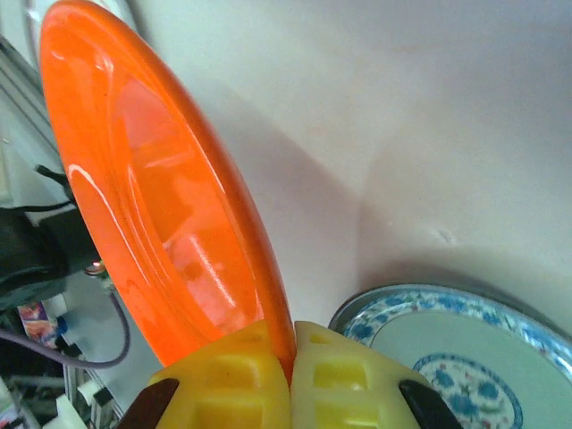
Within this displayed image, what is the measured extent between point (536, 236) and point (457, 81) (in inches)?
2.75

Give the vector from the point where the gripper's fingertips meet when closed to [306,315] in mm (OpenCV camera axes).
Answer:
(14, 36, 151)

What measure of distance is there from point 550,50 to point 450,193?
0.062 meters

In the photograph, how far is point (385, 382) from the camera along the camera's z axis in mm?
62

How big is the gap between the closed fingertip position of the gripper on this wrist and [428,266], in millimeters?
107

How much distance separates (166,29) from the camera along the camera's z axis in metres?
0.230

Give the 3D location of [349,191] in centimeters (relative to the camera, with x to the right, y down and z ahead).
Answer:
(3.5, -1.2, 18.8)

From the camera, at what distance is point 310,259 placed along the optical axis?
0.733 feet

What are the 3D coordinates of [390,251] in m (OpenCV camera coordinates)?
(0.056, 0.020, 0.185)

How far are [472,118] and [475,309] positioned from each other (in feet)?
0.284

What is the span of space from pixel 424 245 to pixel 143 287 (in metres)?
0.142

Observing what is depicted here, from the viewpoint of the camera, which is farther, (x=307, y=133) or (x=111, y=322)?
(x=111, y=322)

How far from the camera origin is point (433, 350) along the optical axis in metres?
0.186

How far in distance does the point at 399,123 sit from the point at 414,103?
1.1cm

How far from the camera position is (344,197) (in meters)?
0.191

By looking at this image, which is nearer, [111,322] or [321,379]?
[321,379]

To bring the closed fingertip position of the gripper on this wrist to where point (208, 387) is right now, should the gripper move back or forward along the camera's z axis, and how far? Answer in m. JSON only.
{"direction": "back", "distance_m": 0.030}

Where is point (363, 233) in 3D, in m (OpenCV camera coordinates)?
(0.043, 0.010, 0.192)

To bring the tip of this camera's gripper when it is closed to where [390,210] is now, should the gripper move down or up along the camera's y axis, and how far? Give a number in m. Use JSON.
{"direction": "up", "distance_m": 0.036}

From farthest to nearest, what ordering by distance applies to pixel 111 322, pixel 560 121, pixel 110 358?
1. pixel 110 358
2. pixel 111 322
3. pixel 560 121

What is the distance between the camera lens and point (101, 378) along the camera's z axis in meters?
0.686

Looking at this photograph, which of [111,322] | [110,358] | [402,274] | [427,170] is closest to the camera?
[427,170]

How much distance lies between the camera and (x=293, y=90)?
0.613 ft

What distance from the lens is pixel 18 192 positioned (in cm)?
58.8

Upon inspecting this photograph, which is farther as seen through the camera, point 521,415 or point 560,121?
point 521,415

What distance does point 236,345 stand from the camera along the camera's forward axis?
0.076 metres

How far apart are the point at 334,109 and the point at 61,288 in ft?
1.021
